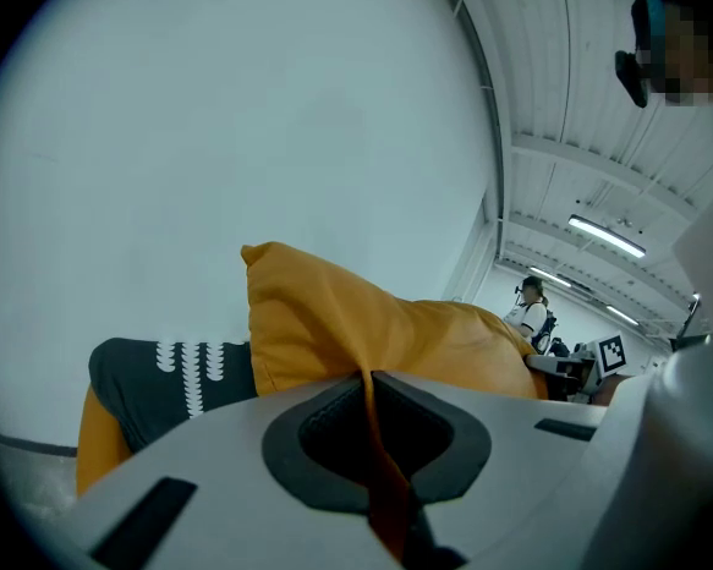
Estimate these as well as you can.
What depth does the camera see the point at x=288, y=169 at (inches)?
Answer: 15.2 inches.
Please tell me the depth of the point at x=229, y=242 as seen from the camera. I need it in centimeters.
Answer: 36.9 centimeters.
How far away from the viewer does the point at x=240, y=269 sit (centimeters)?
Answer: 41.1 centimeters.
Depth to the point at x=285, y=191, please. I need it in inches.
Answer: 16.0 inches.
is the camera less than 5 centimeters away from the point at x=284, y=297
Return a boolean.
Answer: False
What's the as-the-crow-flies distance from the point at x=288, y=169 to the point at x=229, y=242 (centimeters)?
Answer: 21.8 centimeters.
